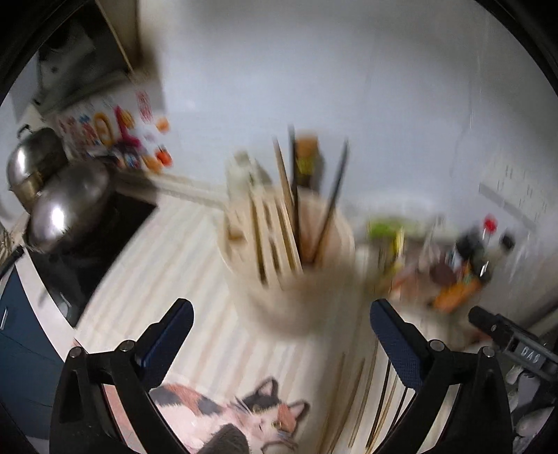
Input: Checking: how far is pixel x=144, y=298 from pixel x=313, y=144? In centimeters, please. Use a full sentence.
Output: The 3D distance between pixel x=144, y=298 and pixel x=313, y=144 comes to 40.7 centimeters.
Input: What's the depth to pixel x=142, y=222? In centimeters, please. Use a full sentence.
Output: The distance between the lens and pixel x=142, y=222 is 46.0 centimeters.
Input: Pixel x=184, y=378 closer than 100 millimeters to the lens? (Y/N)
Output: N
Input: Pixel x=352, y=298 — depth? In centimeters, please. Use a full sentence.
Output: The camera is separated from pixel x=352, y=298 by 38.4 centimeters.
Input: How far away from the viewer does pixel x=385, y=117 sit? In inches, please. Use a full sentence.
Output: The z-distance from the camera to pixel x=385, y=117 is 10.1 inches.
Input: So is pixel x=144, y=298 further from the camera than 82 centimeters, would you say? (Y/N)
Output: N
